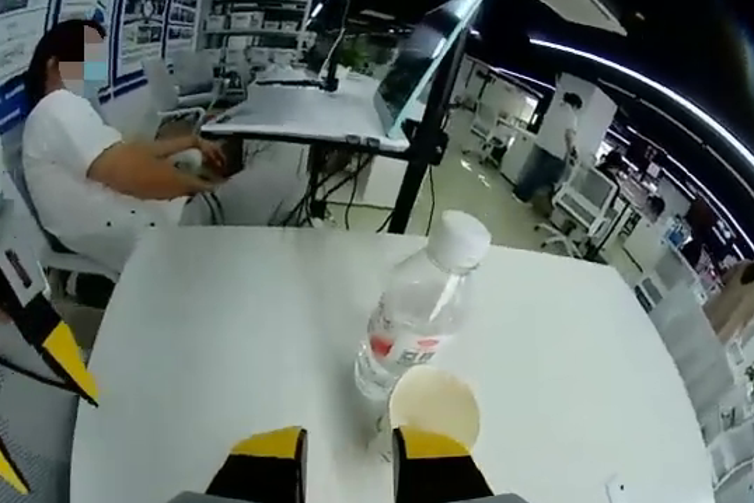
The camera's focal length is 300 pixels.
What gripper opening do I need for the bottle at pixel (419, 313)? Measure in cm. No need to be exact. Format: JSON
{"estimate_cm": 6}
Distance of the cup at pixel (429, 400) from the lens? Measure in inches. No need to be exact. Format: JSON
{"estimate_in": 8}
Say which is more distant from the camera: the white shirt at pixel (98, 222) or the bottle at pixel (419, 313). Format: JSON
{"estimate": "white shirt"}
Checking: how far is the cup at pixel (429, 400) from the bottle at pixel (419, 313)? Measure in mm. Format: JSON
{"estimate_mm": 67}
